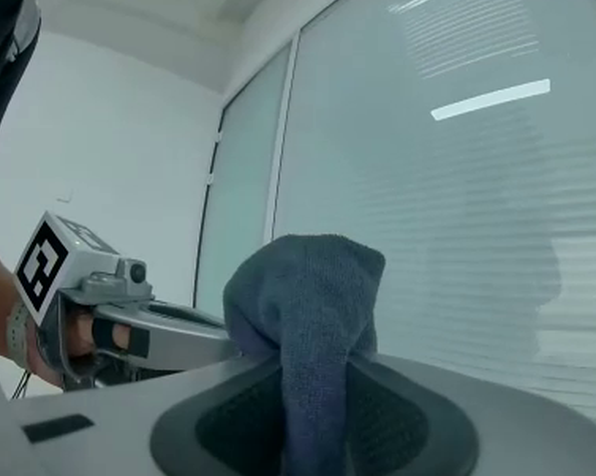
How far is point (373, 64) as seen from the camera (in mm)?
606

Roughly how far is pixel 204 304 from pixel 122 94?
5.029 ft

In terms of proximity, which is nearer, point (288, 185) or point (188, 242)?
point (288, 185)

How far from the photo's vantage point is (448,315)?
40.1cm

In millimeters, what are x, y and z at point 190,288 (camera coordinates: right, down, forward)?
(-746, 352, 1586)

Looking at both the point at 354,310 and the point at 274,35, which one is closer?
the point at 354,310

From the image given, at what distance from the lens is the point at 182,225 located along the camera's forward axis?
1.577 metres

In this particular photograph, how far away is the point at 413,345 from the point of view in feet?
1.466

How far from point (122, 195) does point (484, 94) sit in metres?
1.820

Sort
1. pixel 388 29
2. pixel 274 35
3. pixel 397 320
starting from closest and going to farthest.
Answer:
pixel 397 320
pixel 388 29
pixel 274 35

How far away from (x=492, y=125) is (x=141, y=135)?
6.057ft

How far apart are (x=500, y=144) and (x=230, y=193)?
121.2cm

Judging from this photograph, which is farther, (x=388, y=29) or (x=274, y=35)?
(x=274, y=35)

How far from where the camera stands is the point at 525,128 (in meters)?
0.305

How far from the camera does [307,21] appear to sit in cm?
91.2

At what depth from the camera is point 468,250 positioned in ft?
1.265

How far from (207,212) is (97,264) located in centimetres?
148.0

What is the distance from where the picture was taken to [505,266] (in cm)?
33.1

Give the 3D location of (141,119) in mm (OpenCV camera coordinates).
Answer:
(-1085, -798, 1388)

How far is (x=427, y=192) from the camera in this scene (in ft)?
1.513

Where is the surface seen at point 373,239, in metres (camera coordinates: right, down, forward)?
(0.182, 0.005, 0.557)

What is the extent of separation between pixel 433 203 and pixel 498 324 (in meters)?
0.267

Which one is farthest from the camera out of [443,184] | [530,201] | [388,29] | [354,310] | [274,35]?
[274,35]
